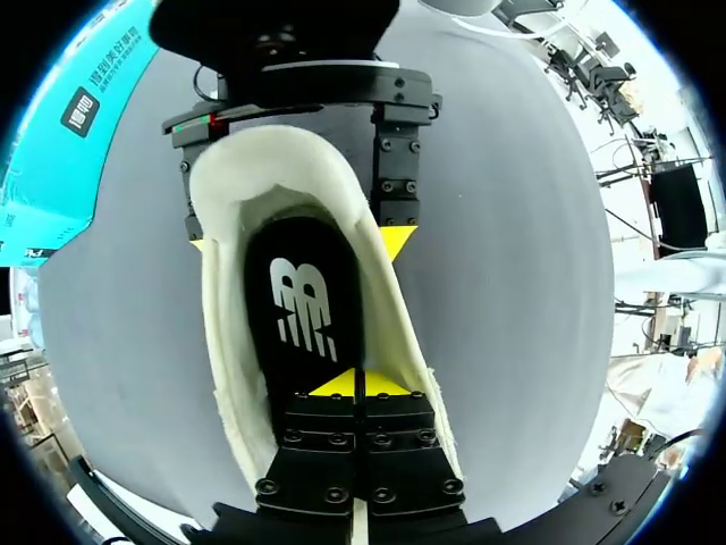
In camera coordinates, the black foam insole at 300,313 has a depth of 12 centimeters.
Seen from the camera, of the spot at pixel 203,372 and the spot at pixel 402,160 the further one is the spot at pixel 203,372.
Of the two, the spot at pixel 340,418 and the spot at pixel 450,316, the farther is the spot at pixel 450,316.
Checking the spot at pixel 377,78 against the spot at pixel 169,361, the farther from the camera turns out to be the spot at pixel 169,361.
